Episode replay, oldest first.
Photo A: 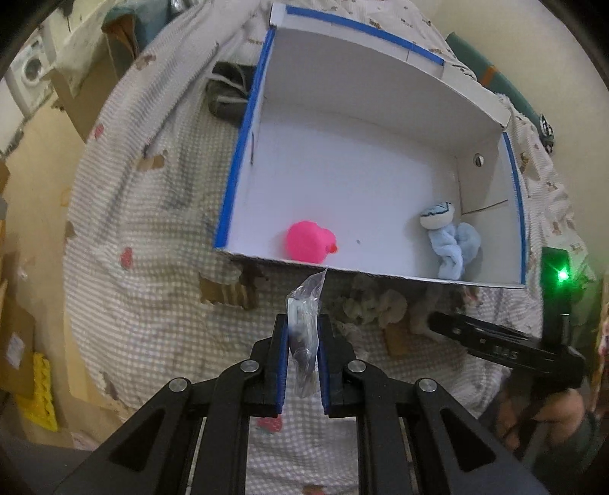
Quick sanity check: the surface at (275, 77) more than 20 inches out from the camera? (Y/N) N
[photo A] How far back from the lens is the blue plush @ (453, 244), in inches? 10.2
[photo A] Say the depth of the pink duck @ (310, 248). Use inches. 8.8
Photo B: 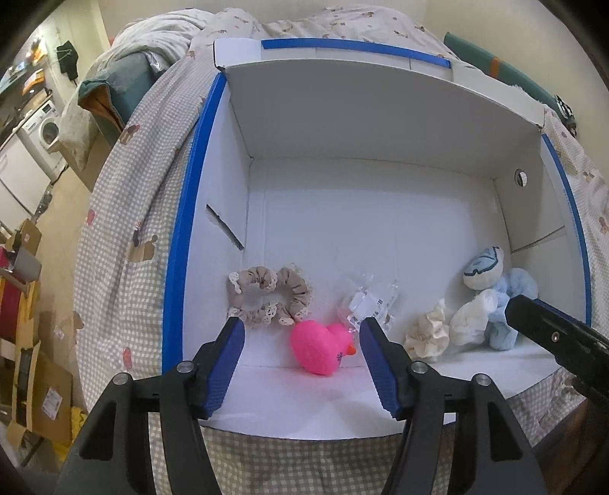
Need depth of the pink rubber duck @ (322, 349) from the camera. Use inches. 6.3
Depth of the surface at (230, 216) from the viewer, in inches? 6.9
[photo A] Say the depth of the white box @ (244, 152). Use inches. 5.4
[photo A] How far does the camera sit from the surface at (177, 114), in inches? 10.3
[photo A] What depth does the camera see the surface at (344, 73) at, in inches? 8.0
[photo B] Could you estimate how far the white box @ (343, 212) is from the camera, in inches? 8.9
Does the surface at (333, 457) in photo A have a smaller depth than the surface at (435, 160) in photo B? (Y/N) Y
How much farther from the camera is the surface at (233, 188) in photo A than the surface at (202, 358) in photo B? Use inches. 2.0
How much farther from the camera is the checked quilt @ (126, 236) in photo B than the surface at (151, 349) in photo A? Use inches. 2.3
